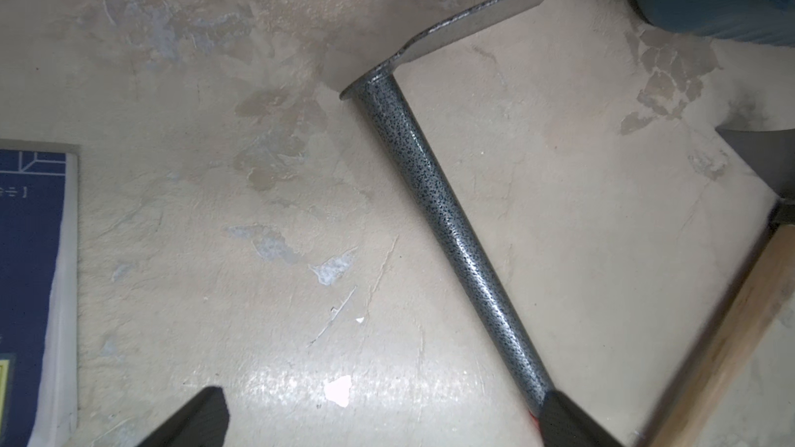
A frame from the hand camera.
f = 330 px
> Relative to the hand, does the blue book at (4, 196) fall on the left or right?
left
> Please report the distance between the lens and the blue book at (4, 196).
14.5 centimeters
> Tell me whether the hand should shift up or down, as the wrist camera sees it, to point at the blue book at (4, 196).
up
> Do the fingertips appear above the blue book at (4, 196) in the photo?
no
